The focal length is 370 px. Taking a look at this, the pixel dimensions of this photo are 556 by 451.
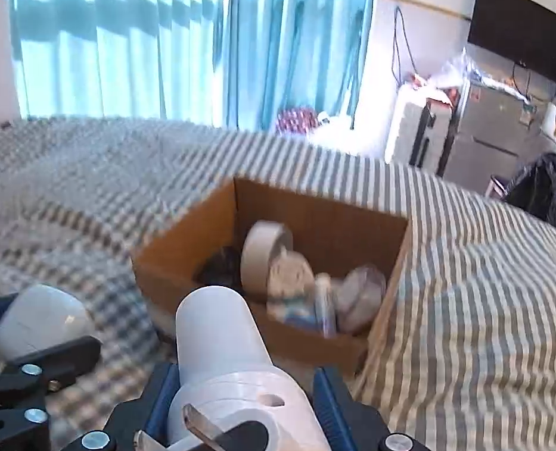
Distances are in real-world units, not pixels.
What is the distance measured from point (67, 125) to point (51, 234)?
519 millimetres

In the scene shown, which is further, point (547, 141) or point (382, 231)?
point (547, 141)

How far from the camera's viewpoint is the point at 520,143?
1658 mm

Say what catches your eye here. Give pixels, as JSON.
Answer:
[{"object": "box", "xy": [182, 271]}]

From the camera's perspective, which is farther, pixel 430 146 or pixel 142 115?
pixel 430 146

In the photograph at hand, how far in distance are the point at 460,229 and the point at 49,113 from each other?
125.4 centimetres

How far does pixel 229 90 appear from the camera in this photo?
7.827 feet

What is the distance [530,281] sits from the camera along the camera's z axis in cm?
43.5

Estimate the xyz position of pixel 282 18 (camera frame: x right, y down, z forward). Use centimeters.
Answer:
(5.6, -134.5, 210.2)

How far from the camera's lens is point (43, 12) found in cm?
86.7

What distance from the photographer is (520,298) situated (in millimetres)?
404

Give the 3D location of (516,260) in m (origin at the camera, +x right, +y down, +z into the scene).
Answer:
(0.390, 0.043, 0.507)

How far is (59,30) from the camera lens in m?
0.97

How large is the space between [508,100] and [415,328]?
178.2 centimetres

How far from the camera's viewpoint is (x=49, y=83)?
3.346 feet

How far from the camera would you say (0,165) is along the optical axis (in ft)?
2.10

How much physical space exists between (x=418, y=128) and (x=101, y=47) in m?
1.50

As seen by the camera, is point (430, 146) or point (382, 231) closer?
point (382, 231)
